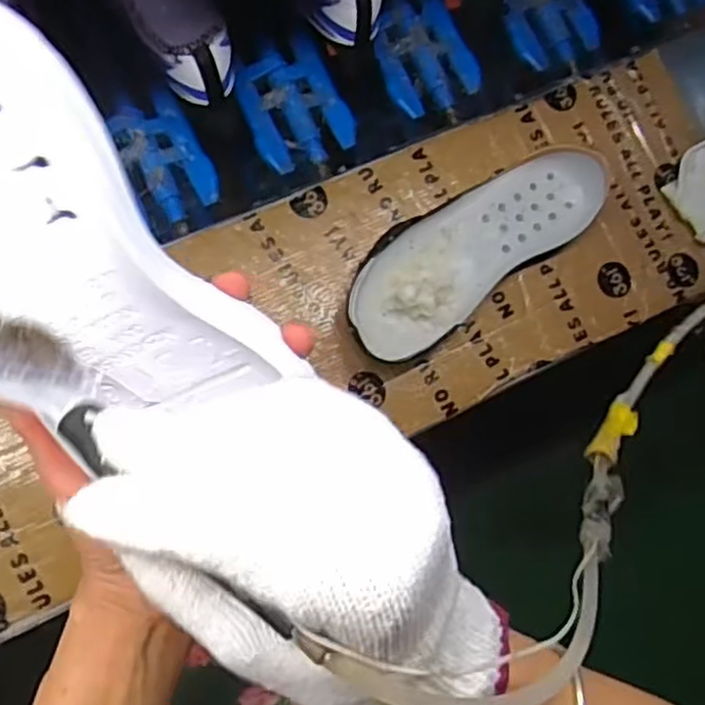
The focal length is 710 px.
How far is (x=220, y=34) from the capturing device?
1.779 ft

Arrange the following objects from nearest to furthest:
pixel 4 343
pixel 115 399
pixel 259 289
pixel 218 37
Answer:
pixel 4 343 < pixel 115 399 < pixel 218 37 < pixel 259 289

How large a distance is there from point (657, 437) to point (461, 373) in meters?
0.500

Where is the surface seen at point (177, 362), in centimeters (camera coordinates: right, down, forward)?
(-6.7, 0.4, 27.3)

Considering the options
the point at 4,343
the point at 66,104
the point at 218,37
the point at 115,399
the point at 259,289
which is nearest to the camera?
the point at 66,104

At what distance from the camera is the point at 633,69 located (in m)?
0.654

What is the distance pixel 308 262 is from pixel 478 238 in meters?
0.147

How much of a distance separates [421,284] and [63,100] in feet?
1.270

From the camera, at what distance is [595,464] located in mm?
418

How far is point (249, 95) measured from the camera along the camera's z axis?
64.4 centimetres

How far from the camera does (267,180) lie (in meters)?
0.821

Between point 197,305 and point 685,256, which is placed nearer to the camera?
point 197,305

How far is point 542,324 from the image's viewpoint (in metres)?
0.632

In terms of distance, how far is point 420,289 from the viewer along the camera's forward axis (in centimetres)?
57.2

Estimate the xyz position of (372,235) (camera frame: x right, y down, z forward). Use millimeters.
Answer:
(17, -102, 615)

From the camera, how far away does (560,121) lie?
646mm

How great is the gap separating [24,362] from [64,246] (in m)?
0.041

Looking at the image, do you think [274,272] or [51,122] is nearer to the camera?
[51,122]

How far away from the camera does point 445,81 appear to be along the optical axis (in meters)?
0.655

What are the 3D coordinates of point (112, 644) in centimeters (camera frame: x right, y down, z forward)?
(-10.2, 12.4, 30.1)

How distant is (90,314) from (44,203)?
0.140 feet

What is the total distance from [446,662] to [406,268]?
15.94 inches

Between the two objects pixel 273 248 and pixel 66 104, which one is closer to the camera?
pixel 66 104
